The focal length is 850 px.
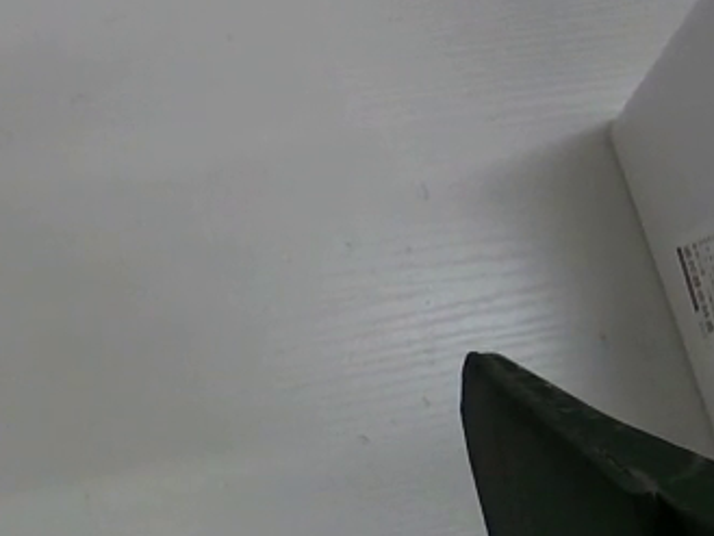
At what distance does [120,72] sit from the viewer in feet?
1.040

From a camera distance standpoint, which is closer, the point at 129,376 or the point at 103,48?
the point at 129,376

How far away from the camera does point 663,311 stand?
30.8 centimetres

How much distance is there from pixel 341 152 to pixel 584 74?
0.097 meters

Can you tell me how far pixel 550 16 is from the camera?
33.8 centimetres

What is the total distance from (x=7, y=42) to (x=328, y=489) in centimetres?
20.8

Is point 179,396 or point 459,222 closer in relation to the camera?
point 179,396

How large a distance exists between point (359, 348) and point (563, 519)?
19.2cm

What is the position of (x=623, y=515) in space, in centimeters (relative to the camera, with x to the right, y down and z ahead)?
(2.6, 2.5, 8.8)

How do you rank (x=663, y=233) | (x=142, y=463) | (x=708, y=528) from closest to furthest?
(x=708, y=528), (x=142, y=463), (x=663, y=233)

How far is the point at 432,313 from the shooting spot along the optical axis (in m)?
0.301

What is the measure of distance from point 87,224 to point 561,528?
0.234 metres

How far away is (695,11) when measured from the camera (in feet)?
0.827

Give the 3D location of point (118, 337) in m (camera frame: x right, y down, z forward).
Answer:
(-0.084, 0.024, 0.289)

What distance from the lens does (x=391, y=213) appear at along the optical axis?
31.0 cm

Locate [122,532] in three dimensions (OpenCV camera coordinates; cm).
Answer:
(-7.7, 8.7, 27.1)

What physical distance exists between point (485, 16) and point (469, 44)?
0.045 feet

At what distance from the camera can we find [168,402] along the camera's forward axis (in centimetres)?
28.4

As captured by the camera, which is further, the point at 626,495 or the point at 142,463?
the point at 142,463

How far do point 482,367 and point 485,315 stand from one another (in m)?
0.164

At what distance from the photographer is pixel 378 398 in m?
0.291

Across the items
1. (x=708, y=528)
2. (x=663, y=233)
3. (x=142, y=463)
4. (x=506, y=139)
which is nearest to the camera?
(x=708, y=528)

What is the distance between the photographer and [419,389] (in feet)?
0.961
